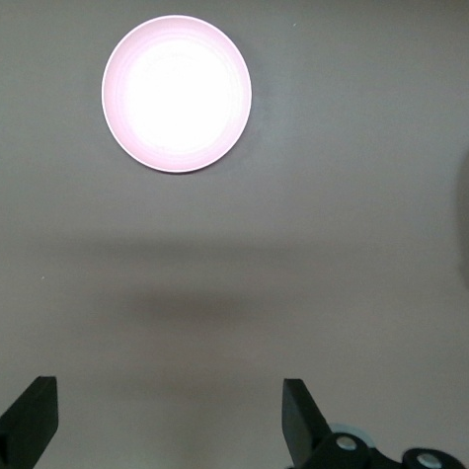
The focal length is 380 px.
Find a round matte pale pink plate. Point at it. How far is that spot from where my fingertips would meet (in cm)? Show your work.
Where the fingertips would meet: pixel (171, 385), depth ~ 16.4 cm
Round matte pale pink plate: pixel (176, 79), depth ~ 51.3 cm
Ahead = object depth - fingertip depth = 51.3 - 16.4 = 34.9 cm
Right of the fingertips ~ -1.6 cm
Down from the fingertips ~ -28.0 cm
Distance = sqrt(ahead**2 + right**2 + down**2) = sqrt(34.9**2 + (-1.6)**2 + (-28.0)**2) = 44.8 cm
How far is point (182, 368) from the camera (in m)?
0.582
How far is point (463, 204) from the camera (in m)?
0.543
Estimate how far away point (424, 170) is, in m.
0.536
